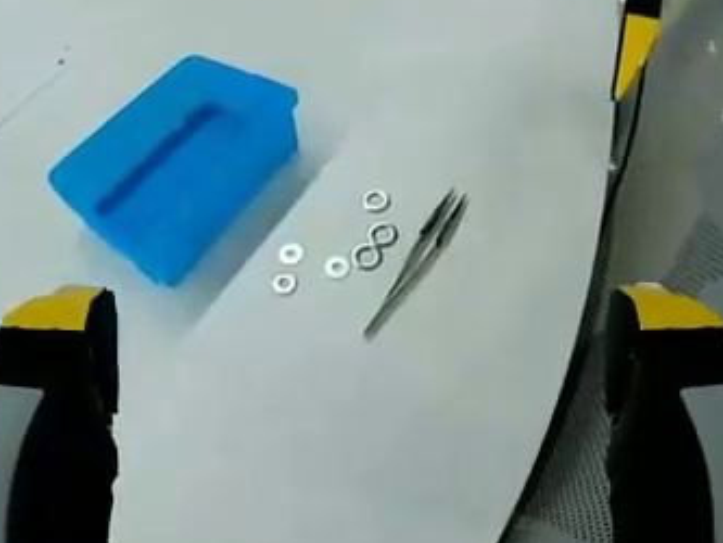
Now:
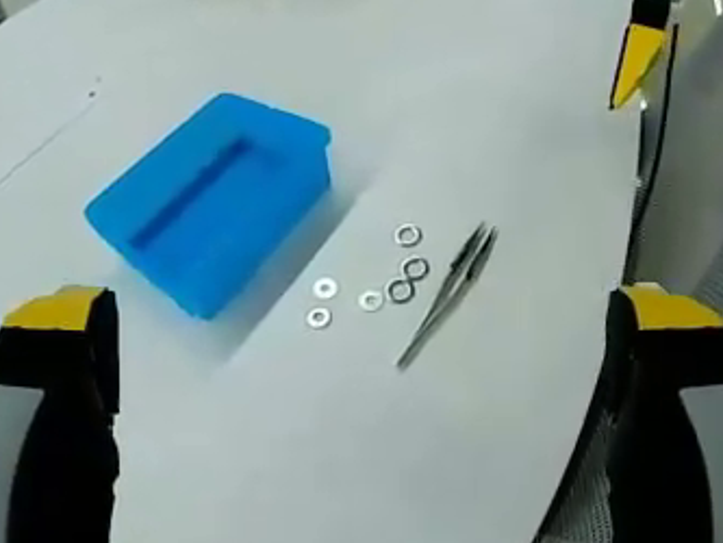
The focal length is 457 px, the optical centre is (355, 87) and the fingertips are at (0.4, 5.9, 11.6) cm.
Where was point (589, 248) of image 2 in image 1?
[563, 220]
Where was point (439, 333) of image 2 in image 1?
[408, 301]
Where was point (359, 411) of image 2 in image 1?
[325, 382]
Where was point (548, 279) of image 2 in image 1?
[519, 249]
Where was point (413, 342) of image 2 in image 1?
[381, 310]
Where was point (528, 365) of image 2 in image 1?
[500, 337]
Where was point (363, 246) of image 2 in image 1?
[330, 211]
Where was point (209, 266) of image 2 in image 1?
[173, 231]
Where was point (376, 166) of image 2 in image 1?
[345, 130]
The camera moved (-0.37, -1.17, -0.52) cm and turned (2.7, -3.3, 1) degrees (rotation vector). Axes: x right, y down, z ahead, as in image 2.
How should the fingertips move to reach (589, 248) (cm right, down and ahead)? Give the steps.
In image 1: (563, 220)
Lens distortion: too large to triangulate
Depth by eye ~ 27.6 cm
Right of the camera ~ 16.4 cm
Down from the camera ~ 11.3 cm
Offset = (right, down, depth) - fingertips = (16.4, 11.3, 27.6) - (0.4, 5.9, 11.6) = (16.0, 5.4, 16.0) cm
Is that point where the fingertips would close? no
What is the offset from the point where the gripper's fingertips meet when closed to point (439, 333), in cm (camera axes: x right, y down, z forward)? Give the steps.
In image 1: (408, 301)
Lens distortion: too large to triangulate
Depth by eye ~ 24.7 cm
Right of the camera ~ 5.2 cm
Down from the camera ~ 15.0 cm
Offset = (right, down, depth) - fingertips = (5.2, 15.0, 24.7) - (0.4, 5.9, 11.6) = (4.8, 9.1, 13.1) cm
Is that point where the fingertips would close? no
